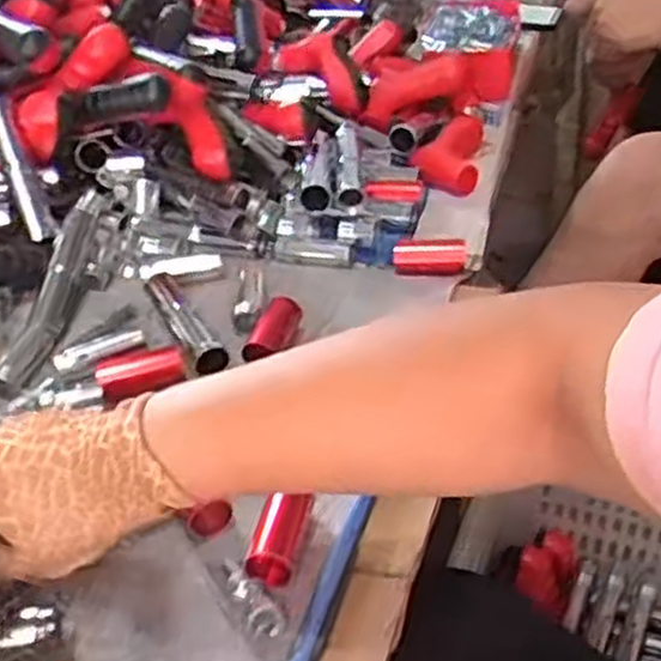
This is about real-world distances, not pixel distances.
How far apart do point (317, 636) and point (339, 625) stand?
21 mm

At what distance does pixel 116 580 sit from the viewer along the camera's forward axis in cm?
54.9

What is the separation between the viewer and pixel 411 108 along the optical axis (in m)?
0.982

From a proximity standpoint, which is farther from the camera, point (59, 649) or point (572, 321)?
point (59, 649)

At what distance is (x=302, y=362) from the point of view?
0.436 meters

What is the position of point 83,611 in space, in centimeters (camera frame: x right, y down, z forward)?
(-14.3, 16.3, 53.1)

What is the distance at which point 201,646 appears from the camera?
506 mm

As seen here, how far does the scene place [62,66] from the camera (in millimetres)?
850

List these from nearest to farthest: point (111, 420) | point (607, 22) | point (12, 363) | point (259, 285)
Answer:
point (111, 420) → point (12, 363) → point (259, 285) → point (607, 22)

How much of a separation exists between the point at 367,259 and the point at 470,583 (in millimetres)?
292

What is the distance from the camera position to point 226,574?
53.3 centimetres

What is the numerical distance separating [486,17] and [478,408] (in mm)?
831

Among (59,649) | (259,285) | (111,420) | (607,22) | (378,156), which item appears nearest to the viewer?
(111,420)

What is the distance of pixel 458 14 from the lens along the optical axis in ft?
3.626

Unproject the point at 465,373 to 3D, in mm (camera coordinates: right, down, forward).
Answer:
(62, 20, 414)

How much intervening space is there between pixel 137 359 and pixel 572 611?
24.22 inches

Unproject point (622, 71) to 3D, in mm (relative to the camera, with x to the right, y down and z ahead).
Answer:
(390, -346, 1198)

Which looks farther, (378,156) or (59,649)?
(378,156)

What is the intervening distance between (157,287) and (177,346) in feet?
0.309

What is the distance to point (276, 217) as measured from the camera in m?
0.835

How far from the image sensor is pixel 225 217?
807mm

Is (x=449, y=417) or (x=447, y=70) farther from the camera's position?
(x=447, y=70)

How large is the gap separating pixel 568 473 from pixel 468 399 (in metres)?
0.057
